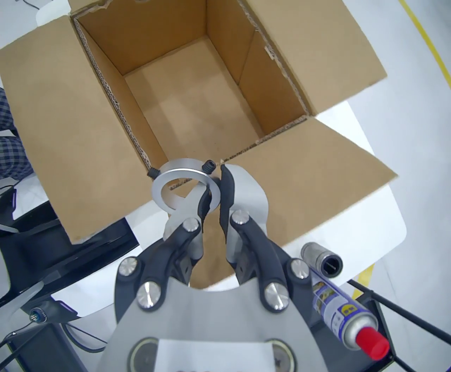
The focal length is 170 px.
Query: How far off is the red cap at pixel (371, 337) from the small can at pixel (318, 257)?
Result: Roughly 0.142 meters in a straight line.
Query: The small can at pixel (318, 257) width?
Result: The small can at pixel (318, 257): about 0.046 meters.
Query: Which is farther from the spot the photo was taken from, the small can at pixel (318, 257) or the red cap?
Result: It would be the small can.
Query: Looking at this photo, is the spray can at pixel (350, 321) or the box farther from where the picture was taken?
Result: The box sits farther back.
